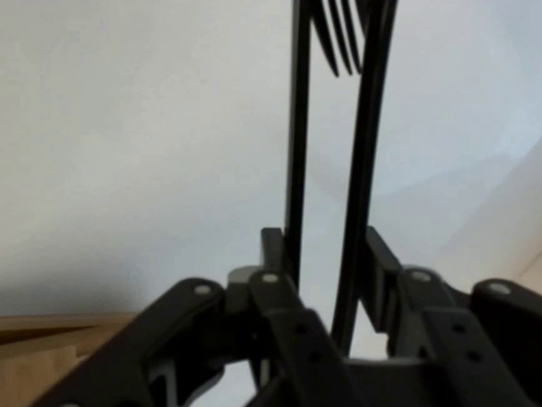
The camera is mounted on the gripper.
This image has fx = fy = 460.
- Estimate the camera's range to pixel column 270, row 179. Tell me briefly.
- It's about 31.4 centimetres away.
- Which lies at a shorter distance from the camera: pixel column 392, row 82 or pixel column 418, row 140? Tell me briefly.
- Closer: pixel column 392, row 82
- Hey, which is nearer the camera, pixel column 447, row 360 or pixel column 209, row 103? Tell me briefly.
- Pixel column 447, row 360 is closer.
- Pixel column 209, row 103 is how far from pixel column 447, row 360? Tell me briefly.
- Close to 19.7 centimetres.
- Work out how far pixel column 165, row 123 is from the camera's viewpoint. Tell me briefly.
- Depth: 24.7 centimetres.
- Please determine how far apart pixel column 392, row 82 and pixel column 270, row 179 are. Tell me briefly.
- 10.6 centimetres or so.
